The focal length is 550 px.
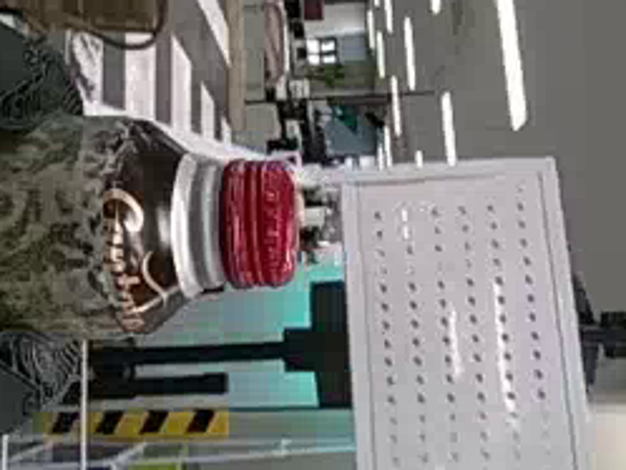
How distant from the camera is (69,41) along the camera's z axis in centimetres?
249.7

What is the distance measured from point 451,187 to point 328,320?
98.3 cm

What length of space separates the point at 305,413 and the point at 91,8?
5.355ft

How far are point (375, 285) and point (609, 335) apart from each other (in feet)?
3.46

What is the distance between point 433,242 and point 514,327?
0.10m

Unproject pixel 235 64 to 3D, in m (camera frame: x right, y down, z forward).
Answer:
(-0.937, -2.042, 6.426)

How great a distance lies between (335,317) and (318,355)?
0.13 m

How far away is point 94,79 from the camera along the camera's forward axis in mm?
2740

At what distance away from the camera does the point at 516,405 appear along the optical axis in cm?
47.0

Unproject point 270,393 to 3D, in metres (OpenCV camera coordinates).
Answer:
(-0.165, 0.601, 2.066)

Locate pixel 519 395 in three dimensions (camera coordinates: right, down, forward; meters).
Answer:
(0.172, 0.135, 0.471)

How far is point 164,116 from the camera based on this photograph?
3.87 metres

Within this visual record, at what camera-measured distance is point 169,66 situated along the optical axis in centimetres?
409.6

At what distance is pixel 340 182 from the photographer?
0.50 meters

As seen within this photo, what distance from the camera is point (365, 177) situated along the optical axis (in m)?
0.50

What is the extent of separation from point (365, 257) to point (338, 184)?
0.244 ft

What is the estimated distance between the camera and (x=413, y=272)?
48.9 centimetres

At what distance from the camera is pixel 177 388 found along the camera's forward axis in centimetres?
160.0
